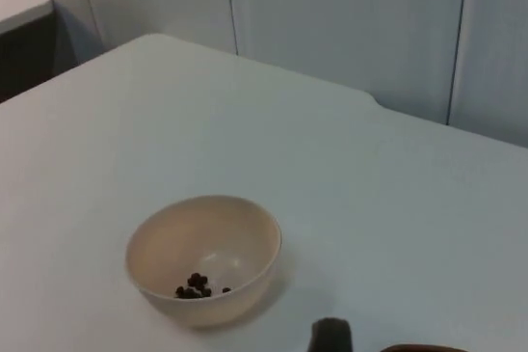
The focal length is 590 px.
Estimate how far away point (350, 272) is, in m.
0.601
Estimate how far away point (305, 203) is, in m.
0.694
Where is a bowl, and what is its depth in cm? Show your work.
Position in the image: (210, 234)
Endpoints: (157, 307), (258, 205)
Size in the image = sqrt((258 - 157)^2 + (307 - 205)^2) = 144 px
Physical size ≈ 14.1 cm
Depth = focal length * physical size / size in the image = 590 * 14.1 / 144 = 57.8 cm
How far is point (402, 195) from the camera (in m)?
0.700
